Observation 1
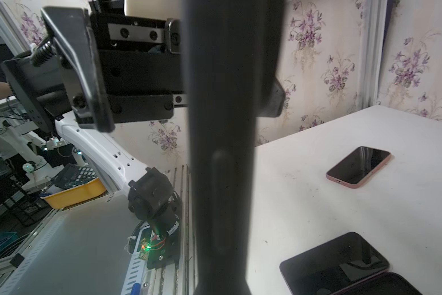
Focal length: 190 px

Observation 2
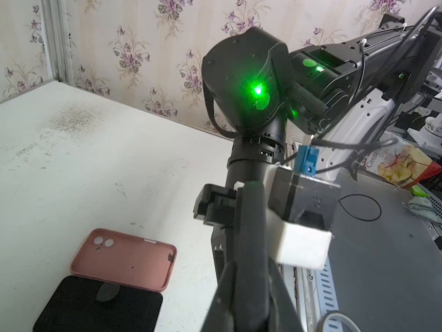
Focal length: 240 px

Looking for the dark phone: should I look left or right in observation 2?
left
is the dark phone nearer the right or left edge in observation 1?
right
